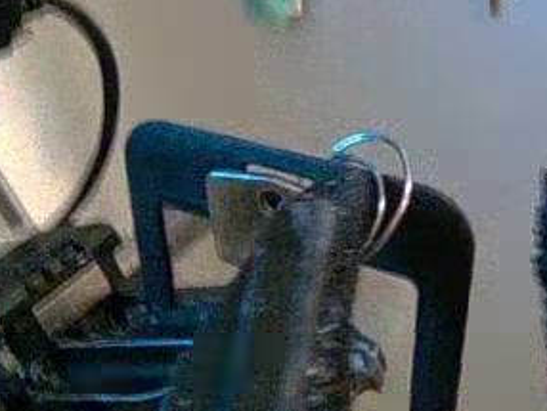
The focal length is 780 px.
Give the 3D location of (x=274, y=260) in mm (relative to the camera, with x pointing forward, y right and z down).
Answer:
(90, 0, 6)

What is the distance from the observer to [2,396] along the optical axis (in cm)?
17.1

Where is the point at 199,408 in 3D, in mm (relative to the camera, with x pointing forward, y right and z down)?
(77, -7, 19)

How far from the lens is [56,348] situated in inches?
6.61

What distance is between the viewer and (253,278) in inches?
3.49

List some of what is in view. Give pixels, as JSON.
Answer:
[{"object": "silver key", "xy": [236, 216]}]

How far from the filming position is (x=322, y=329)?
0.265 ft

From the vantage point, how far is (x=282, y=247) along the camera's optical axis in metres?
0.092

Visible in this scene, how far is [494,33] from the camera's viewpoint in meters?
0.565

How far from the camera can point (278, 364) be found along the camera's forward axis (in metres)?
0.077

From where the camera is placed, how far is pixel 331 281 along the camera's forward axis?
0.283 ft
